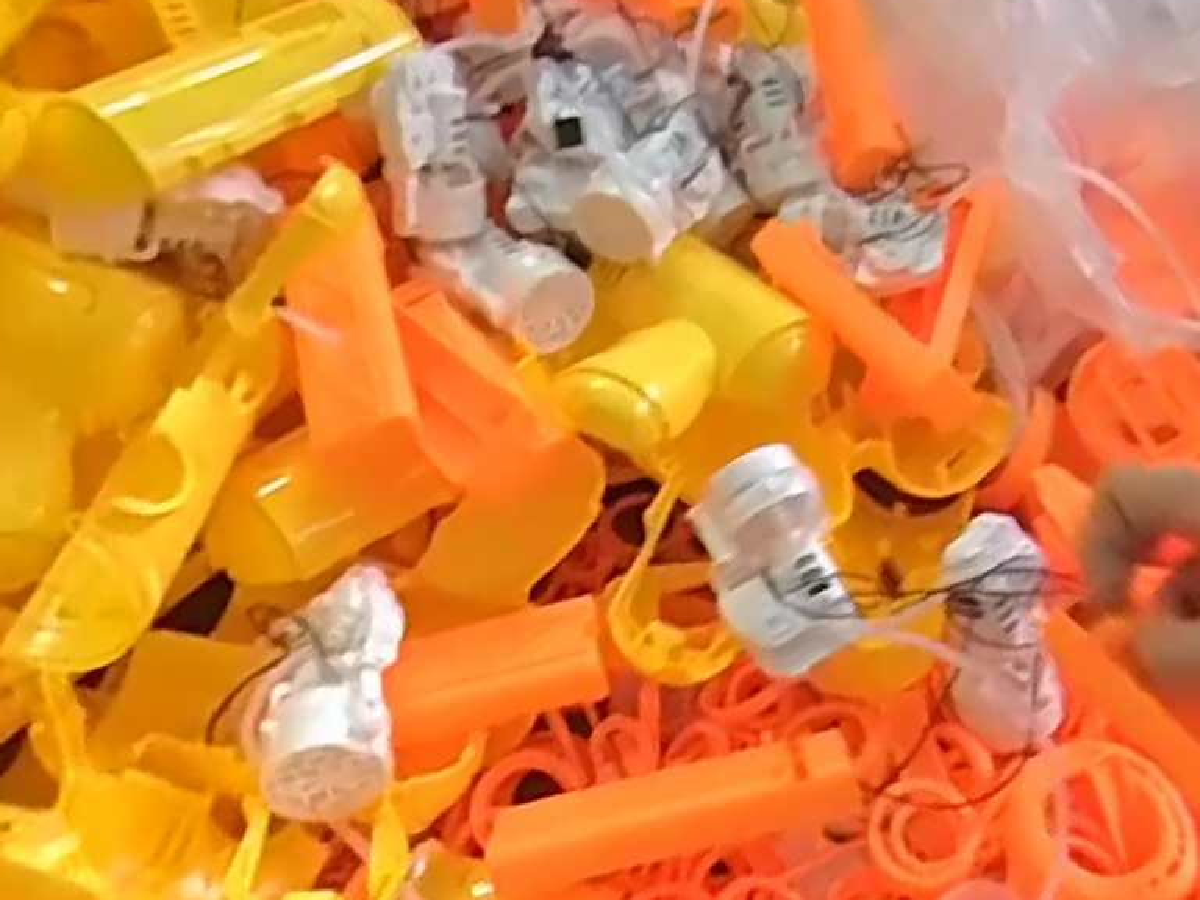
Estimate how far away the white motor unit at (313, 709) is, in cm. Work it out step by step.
Endpoints: (353, 564), (332, 825)
True size ~ 7.7 cm
Apparent size = sqrt((353 - 332)**2 + (825 - 564)**2) = 262 px
Focal length ~ 1240 px
Distance from the camera = focal length * true size / apparent size = 1240 * 7.7 / 262 = 36.4 cm
